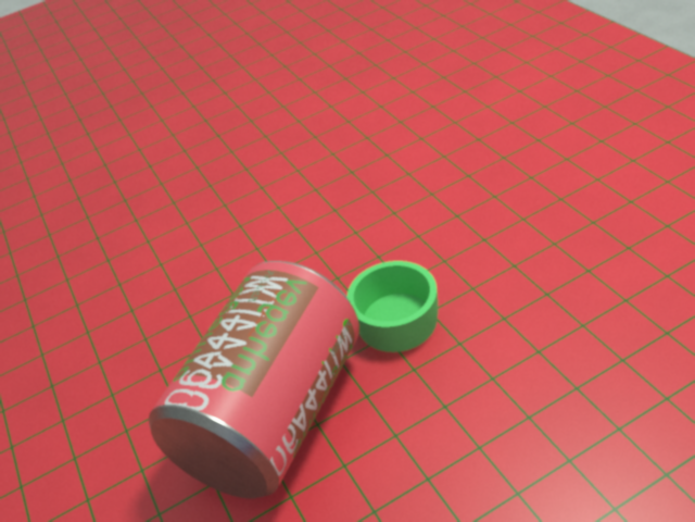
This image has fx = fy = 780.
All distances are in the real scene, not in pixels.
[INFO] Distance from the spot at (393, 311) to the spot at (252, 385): 5.3 inches
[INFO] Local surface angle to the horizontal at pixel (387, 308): 0°
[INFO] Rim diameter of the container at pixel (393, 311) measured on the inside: 1.8 inches
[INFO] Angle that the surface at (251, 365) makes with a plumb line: 67°
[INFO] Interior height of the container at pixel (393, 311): 0.9 inches
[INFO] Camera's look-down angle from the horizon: 42°
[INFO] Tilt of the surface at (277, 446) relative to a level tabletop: 76°
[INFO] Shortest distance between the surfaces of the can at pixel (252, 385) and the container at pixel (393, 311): 0.2 inches
